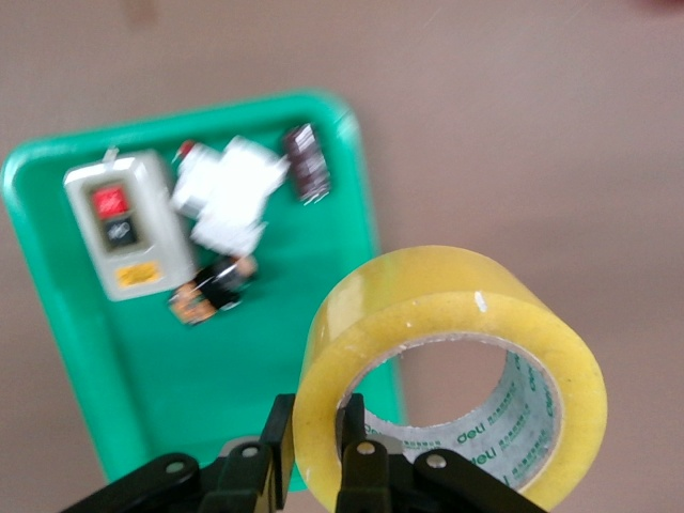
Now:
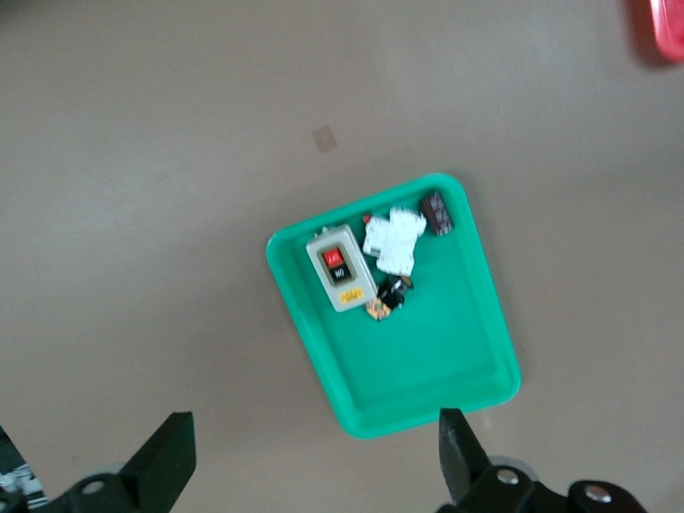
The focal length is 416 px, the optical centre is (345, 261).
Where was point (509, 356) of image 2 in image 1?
[390, 410]
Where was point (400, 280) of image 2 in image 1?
[234, 264]
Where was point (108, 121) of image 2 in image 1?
out of view
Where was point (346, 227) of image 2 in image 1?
[148, 155]
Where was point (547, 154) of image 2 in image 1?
[489, 105]
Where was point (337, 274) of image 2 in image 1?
[111, 233]
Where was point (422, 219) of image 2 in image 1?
[279, 166]
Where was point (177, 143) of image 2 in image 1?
out of view
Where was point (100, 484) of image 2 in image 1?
on the gripper
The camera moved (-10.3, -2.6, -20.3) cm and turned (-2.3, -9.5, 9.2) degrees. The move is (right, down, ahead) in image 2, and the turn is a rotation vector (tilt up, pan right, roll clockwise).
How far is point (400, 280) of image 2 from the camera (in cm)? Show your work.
Same point in image 1: (234, 264)
Lens distortion: small
Without the rotation = (234, 264) rotated by (2.3, 9.5, -9.2) degrees = (306, 259)
Parallax in x = 306 - 400 = -94 px
Pixels from centre = 306 - 345 = -39 px
Depth = (focal length × move right - pixels from centre × move ahead) / parallax = (416 × (-10.3) - (-39) × (-20.3)) / (-94) = (-4284.8 - 791.7) / (-94) = -5076.5 / (-94) = 54.0 cm
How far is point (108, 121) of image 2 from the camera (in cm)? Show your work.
Same point in image 1: out of view, so can't triangulate
Estimated depth ≈ 53.0 cm
